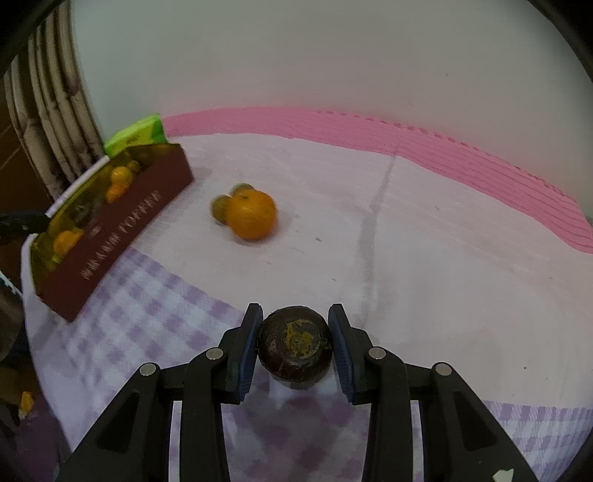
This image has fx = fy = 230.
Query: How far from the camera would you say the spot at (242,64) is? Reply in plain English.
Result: Along the camera's viewing axis, the spot at (242,64) is 0.361 m out.
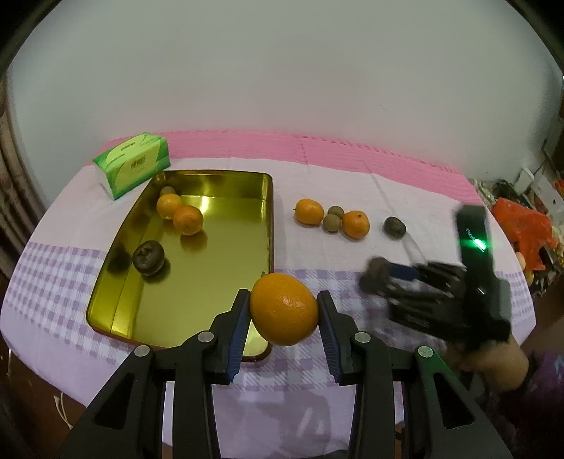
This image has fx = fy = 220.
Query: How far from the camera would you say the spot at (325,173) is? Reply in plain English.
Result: Along the camera's viewing axis, the spot at (325,173) is 0.405 m out.
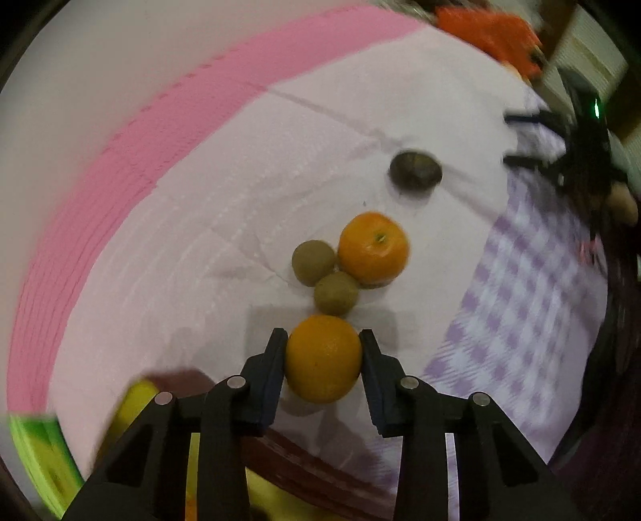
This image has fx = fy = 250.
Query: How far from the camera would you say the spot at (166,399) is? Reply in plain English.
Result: Along the camera's viewing axis, the spot at (166,399) is 0.060 m out.
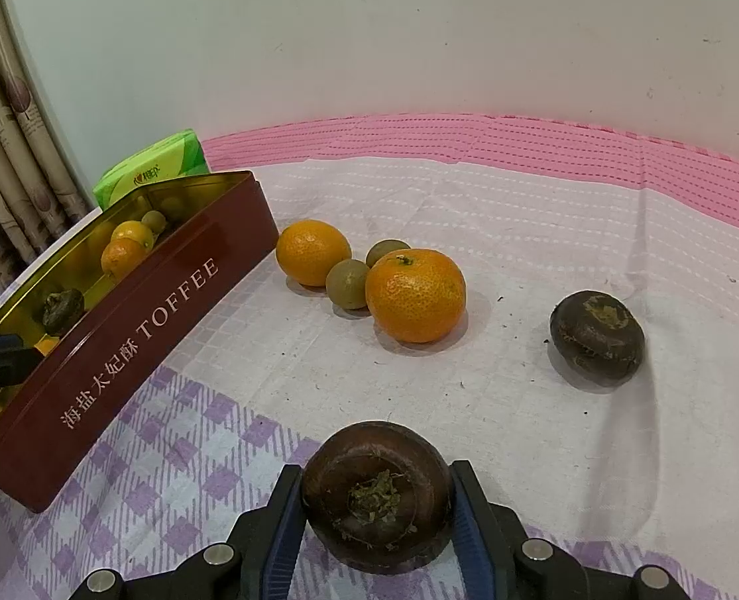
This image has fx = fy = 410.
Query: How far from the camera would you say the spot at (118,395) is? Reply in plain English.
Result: Along the camera's viewing axis, the spot at (118,395) is 0.175 m out.
